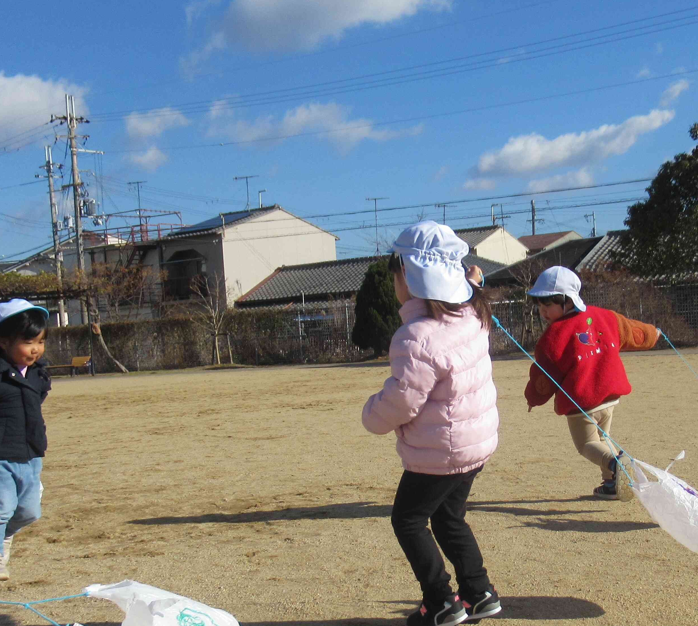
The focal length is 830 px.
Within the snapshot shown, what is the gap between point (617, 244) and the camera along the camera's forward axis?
1138 inches

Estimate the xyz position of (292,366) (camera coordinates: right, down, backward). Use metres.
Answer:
(-1.78, 1.70, -26.17)

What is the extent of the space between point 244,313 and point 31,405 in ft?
85.3

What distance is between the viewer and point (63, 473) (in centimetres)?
749

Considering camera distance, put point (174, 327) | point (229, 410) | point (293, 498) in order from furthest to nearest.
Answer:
point (174, 327), point (229, 410), point (293, 498)

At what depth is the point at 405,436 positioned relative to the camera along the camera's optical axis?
10.2 ft

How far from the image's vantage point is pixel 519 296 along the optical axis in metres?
25.7

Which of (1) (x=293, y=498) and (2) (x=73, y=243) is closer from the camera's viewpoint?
(1) (x=293, y=498)

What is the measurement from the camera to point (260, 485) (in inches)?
250

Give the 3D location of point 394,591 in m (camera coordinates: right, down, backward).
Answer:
(0.20, 1.26, -3.74)

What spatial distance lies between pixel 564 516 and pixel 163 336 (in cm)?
2786

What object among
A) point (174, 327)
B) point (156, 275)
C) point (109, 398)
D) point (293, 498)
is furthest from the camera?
point (156, 275)

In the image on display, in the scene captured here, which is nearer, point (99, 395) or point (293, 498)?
point (293, 498)

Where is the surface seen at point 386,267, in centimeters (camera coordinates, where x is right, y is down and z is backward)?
(122, -150, -2741)

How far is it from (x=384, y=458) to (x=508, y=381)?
8160 millimetres

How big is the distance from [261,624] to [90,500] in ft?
10.3

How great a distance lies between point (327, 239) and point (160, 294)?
11700 millimetres

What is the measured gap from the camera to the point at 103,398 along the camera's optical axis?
16.9 metres

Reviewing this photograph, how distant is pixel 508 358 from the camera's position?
22.4 metres

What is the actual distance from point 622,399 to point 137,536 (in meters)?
7.06

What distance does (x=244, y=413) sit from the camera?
1188cm

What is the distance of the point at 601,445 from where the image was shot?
16.7ft

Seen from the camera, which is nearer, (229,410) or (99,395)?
(229,410)
